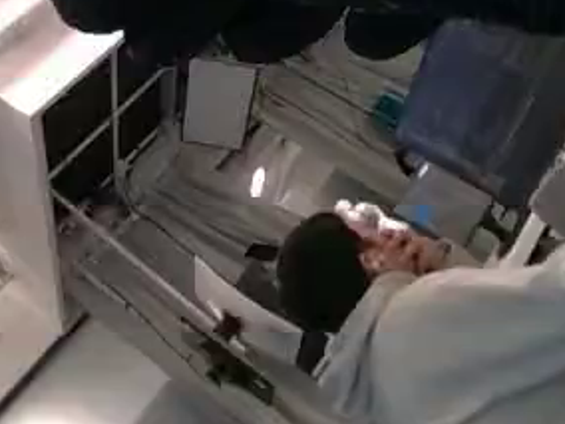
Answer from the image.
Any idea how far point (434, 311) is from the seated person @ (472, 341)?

Approximately 0.061 metres

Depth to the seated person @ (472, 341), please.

Approximately 1.129 metres

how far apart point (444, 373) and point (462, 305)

Approximately 0.097 metres

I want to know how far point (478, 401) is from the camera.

Approximately 1.148 metres

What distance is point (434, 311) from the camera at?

Approximately 1.149 metres

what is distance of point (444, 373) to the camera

Approximately 1.150 metres

